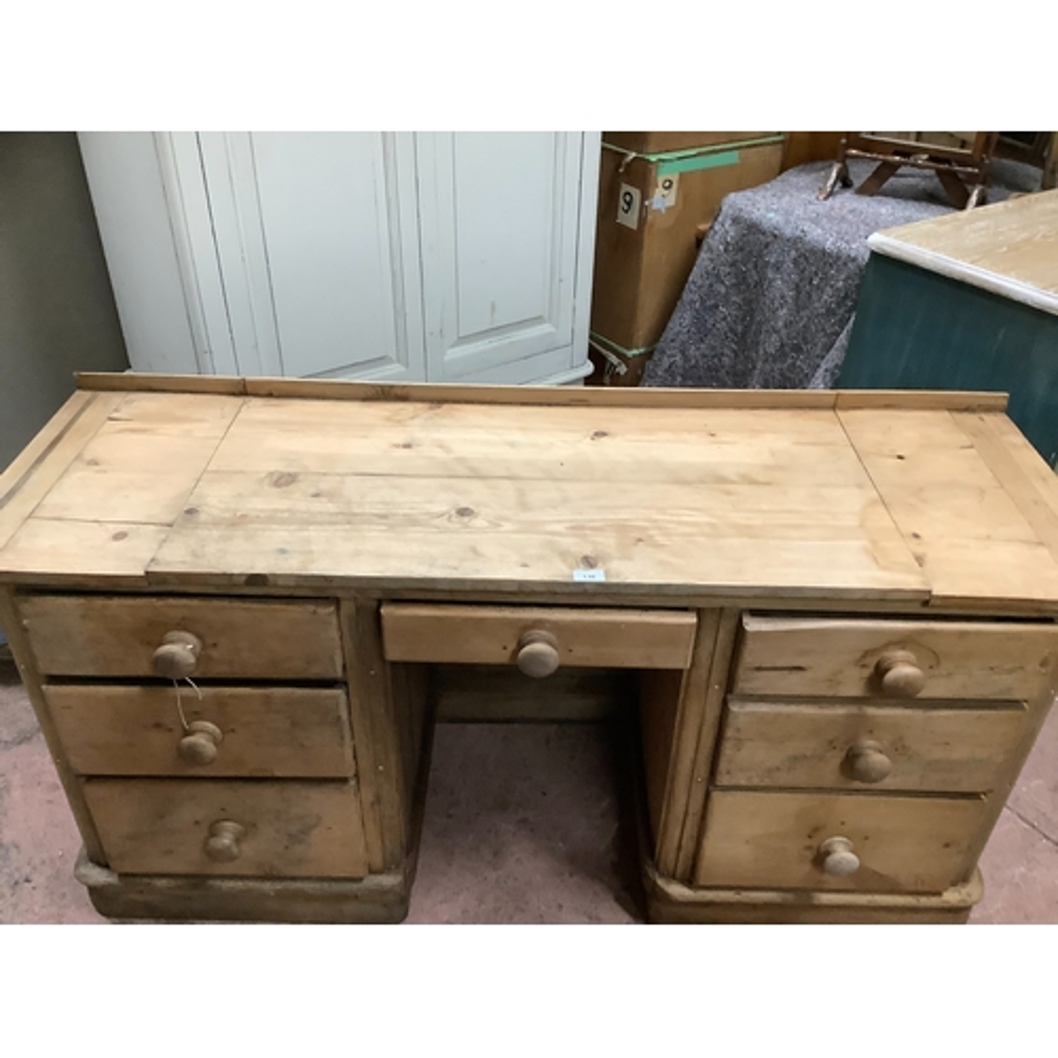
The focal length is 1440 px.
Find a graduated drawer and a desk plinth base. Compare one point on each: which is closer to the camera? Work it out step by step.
Graduated drawer: pixel (206, 621), depth ≈ 165.1 cm
Desk plinth base: pixel (805, 904), depth ≈ 185.3 cm
Compare the depths: 165.1 < 185.3
Closer to the camera: graduated drawer
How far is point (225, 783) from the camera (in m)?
1.775
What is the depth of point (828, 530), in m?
1.686
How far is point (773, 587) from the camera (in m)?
1.612
